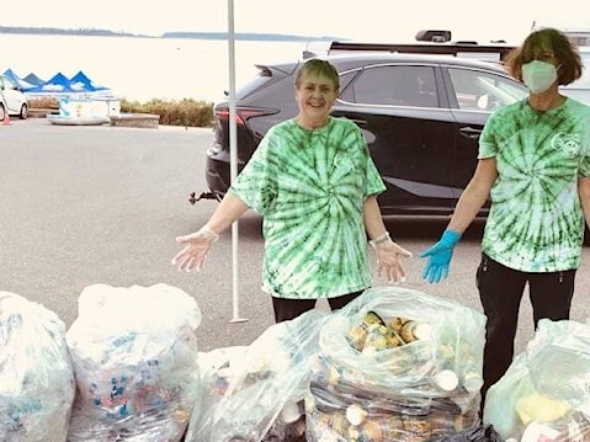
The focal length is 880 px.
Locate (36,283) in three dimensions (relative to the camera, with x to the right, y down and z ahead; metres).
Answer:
(-1.97, 0.48, 6.63)

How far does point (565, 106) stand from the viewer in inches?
142

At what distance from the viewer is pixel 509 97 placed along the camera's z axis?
7.69 meters

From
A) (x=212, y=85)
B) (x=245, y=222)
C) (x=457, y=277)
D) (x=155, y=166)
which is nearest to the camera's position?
(x=457, y=277)

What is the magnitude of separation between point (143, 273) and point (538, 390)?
4.48m

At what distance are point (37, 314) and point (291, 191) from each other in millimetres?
1136

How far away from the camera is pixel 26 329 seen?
325cm

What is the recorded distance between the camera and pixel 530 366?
313 cm

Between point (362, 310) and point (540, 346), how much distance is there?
665mm

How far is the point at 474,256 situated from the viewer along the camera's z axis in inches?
302

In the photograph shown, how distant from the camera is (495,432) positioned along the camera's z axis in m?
2.60

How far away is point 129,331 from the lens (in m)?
3.42

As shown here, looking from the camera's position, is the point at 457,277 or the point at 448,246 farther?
the point at 457,277

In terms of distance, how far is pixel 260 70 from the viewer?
8030 millimetres

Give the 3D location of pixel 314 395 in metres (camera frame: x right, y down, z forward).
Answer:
(0.08, 0.68, 3.37)

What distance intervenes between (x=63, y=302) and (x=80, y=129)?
17144mm

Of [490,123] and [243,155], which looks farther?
[243,155]

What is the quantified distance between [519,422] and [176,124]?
2369 cm

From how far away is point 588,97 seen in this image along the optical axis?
43.8 ft

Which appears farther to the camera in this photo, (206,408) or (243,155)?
(243,155)

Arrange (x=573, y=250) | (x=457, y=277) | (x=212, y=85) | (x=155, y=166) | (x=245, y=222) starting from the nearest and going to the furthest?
(x=573, y=250)
(x=457, y=277)
(x=245, y=222)
(x=155, y=166)
(x=212, y=85)

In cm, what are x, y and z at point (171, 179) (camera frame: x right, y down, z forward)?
(-182, -61, 1291)

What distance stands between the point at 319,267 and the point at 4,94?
77.7 feet
